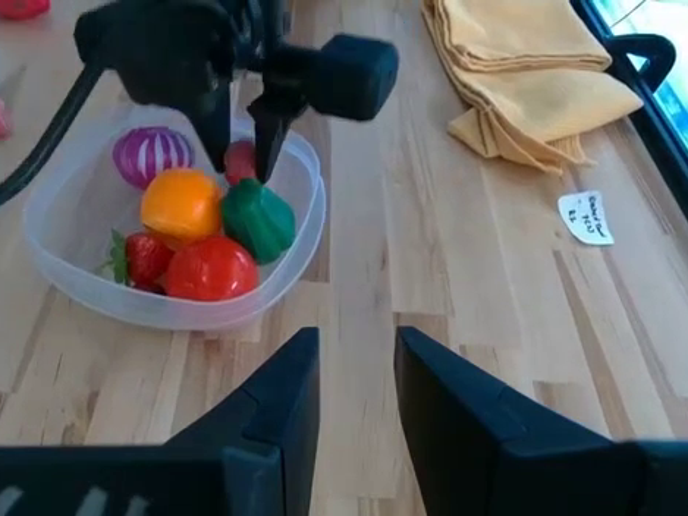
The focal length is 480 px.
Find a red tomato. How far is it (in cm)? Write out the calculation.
Pixel: (213, 268)
Edge pixels: (164, 286), (251, 257)
Span in pixels = √((251 − 164)² + (286 − 257)²) = 92 px
True span ≈ 5.4 cm
Distance from the camera = focal length × true span / span in pixels = 480 × 5.4 / 92 = 28.2 cm
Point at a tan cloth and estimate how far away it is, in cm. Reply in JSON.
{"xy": [522, 57], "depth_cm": 50.9}
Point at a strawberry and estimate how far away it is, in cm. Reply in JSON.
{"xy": [141, 255], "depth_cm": 29.3}
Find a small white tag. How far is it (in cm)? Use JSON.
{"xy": [578, 205], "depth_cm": 40.8}
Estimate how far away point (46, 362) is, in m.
0.28
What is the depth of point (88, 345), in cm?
28.4
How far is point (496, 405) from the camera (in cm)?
6.8
